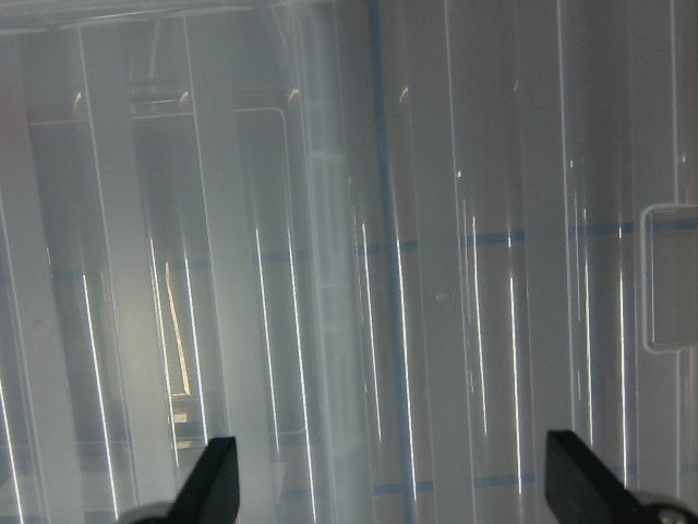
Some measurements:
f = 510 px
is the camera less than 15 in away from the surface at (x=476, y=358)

nope

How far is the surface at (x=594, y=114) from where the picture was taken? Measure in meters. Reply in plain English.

The distance from the camera to the surface at (x=594, y=114) is 0.458 m.

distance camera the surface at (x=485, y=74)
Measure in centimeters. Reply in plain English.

From the viewpoint of this photo, the surface at (x=485, y=74) is 45.5 cm away.

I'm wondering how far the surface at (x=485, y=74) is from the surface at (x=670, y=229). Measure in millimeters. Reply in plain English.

Going straight from the surface at (x=670, y=229) to the surface at (x=485, y=74) covers 223 mm.

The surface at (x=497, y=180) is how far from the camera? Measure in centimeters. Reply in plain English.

From where the picture was taken, the surface at (x=497, y=180) is about 46.5 cm away.

